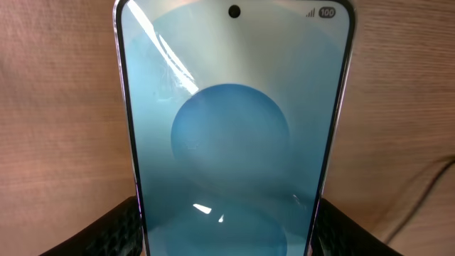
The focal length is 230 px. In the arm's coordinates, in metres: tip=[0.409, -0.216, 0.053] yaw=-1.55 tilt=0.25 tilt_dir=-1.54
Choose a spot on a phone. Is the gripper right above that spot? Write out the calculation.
Phone: pixel (234, 65)
Going straight down, the gripper lands at: (225, 210)
Gap right in the picture ≈ 0.003 m
Gap up in the picture ≈ 0.058 m
Picture right, in the arm's axes = (cos(yaw), sin(yaw)) = (cos(-1.55), sin(-1.55)) = (0.021, -1.000)
Picture up, in the arm's axes = (-sin(yaw), cos(yaw)) = (1.000, 0.021)
Move = gap right * picture right + gap up * picture up = 0.003 * (0.021, -1.000) + 0.058 * (1.000, 0.021) = (0.058, -0.002) m
Target = tip + move = (0.409, -0.216) + (0.058, -0.002) = (0.467, -0.218) m
Distance to move = sqrt(0.058^2 + (-0.002)^2) = 0.058 m
Lined up (within 0.02 m)? 0.058 >= 0.02, so no
